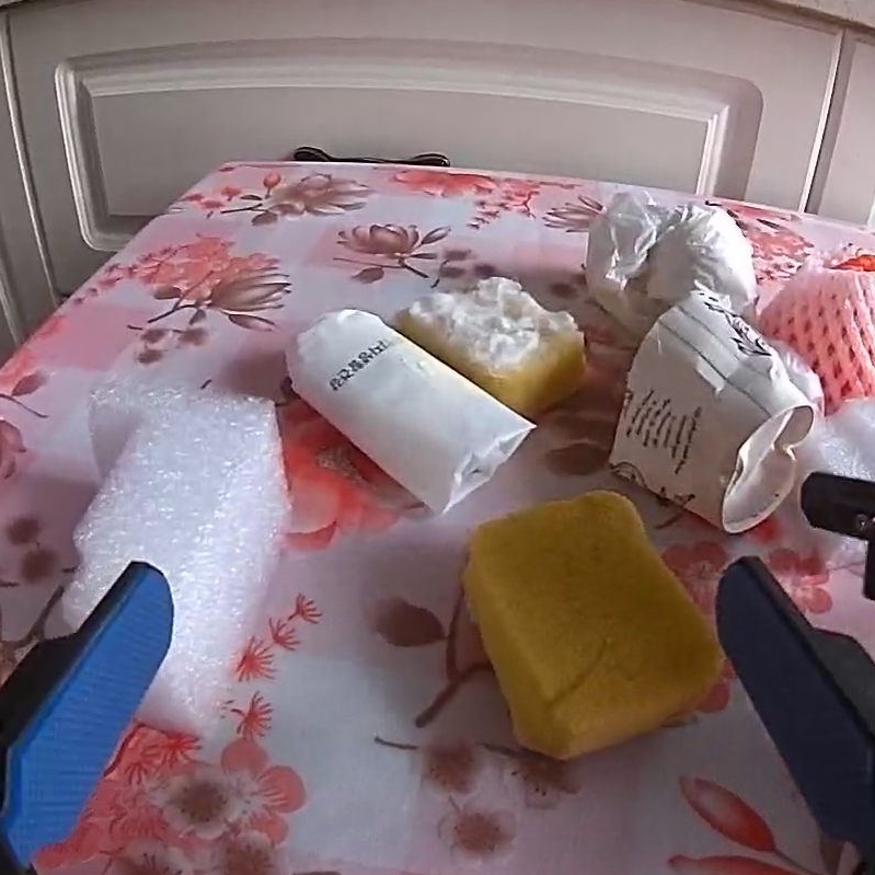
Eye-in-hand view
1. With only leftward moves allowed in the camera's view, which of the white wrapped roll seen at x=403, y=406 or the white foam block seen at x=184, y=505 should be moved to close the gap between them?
the white wrapped roll
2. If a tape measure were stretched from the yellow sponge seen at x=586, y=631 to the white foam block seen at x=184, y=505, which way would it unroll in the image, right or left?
left
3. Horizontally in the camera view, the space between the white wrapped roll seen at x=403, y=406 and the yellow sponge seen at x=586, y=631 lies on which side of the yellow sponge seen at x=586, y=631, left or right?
left
